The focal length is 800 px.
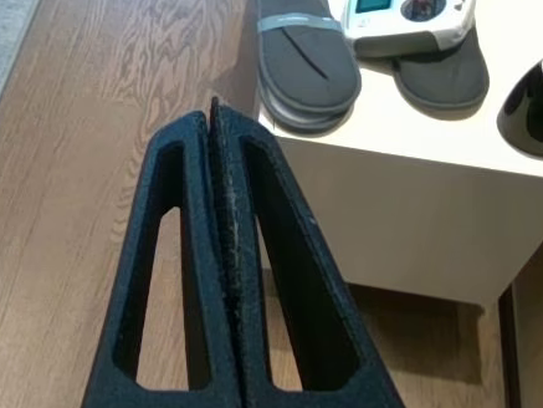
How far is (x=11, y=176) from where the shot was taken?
135.0 centimetres

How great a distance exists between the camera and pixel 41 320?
1209mm

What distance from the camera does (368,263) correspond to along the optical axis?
1.171 meters

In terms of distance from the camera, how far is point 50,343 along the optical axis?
1190mm

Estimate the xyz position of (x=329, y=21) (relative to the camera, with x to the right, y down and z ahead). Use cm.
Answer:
(6.8, -23.3, 102.4)

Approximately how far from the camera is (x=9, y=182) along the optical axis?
1342 millimetres

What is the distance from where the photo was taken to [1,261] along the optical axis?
1.252 metres

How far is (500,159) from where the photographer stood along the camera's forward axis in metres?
0.985

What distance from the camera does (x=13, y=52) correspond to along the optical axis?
4.973ft

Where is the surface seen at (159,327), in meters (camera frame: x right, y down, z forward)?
(-0.181, 0.191, 1.246)

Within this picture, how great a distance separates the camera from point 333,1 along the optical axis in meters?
1.092

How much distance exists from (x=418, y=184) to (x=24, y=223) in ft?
2.164

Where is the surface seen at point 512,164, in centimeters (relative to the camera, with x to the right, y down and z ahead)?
(27.4, -4.8, 98.7)
